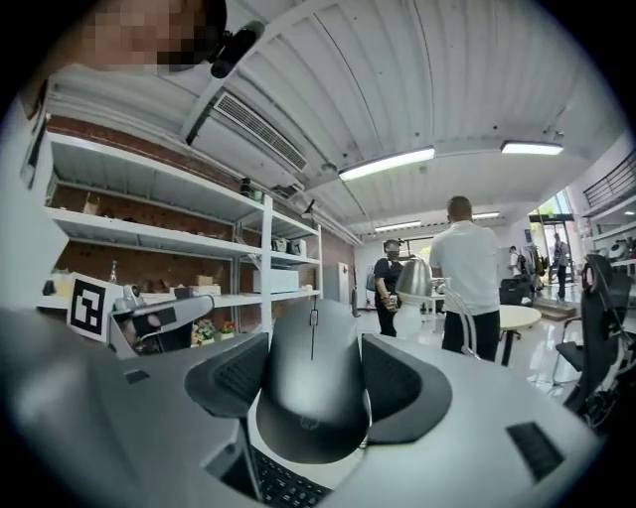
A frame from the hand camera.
How far into the scene is pixel x=211, y=219, counting from the camera? I need it in meters. -> 1.46 m
Checking: how far is pixel x=400, y=198 from my camera right now? I need it in meters. -> 3.02 m
How much distance separates the camera from pixel x=340, y=246? I need it in meters. -> 4.56 m
distance from camera to pixel x=428, y=283? I need it in meters. -> 0.21 m
Say which is more distant from the camera: pixel x=409, y=186 or pixel x=365, y=320. -> pixel x=365, y=320
